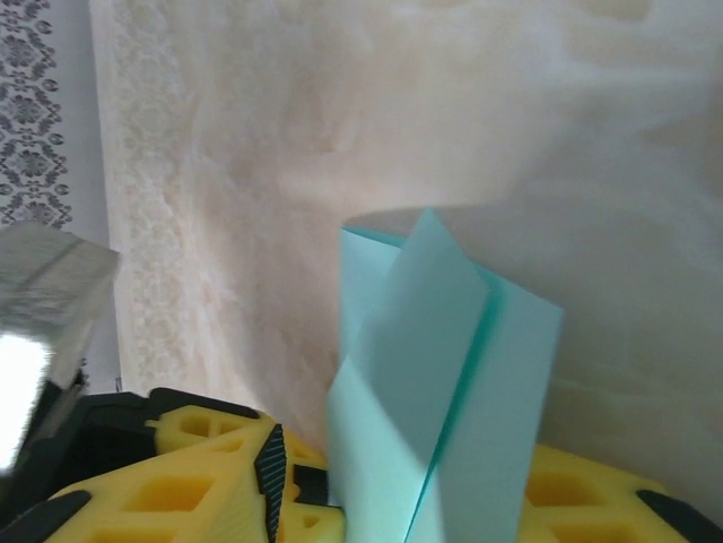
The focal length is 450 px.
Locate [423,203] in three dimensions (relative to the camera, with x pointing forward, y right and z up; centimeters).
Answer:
(10.8, 1.5, 1.8)

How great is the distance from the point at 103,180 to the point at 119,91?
20.1 cm

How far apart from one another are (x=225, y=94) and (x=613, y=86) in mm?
172

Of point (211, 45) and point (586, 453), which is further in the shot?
point (211, 45)

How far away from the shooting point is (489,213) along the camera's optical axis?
0.093 metres

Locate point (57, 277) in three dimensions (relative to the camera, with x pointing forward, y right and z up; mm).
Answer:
(90, -62, 0)

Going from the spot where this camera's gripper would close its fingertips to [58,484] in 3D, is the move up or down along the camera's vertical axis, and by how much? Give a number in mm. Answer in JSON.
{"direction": "down", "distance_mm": 19}

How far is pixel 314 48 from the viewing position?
13.8 centimetres

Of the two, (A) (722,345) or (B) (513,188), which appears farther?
(B) (513,188)

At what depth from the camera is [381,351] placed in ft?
0.344

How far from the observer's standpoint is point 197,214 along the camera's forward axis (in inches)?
9.87

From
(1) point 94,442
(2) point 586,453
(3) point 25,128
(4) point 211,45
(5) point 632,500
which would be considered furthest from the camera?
(3) point 25,128

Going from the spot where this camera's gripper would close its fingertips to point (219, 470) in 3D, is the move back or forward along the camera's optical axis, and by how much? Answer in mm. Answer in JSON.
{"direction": "back", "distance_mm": 24}

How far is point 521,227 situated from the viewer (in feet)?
0.287

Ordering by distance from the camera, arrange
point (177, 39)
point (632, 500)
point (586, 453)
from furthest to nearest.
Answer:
1. point (177, 39)
2. point (586, 453)
3. point (632, 500)

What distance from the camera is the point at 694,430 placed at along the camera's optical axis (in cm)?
6.7

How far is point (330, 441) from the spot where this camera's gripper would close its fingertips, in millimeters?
54

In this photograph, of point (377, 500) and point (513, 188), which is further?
point (377, 500)

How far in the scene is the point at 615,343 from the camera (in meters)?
0.075

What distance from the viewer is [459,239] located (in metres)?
0.100

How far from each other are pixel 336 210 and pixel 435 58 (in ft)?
0.178

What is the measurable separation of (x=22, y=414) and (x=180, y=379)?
247 mm

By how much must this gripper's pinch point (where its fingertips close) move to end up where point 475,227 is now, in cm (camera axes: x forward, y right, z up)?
(0.3, 2.4, 4.6)

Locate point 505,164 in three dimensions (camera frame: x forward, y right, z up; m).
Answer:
(0.089, 0.029, 0.022)

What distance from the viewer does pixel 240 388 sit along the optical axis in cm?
22.6

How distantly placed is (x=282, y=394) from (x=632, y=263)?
14.6 centimetres

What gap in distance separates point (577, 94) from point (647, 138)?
1.4cm
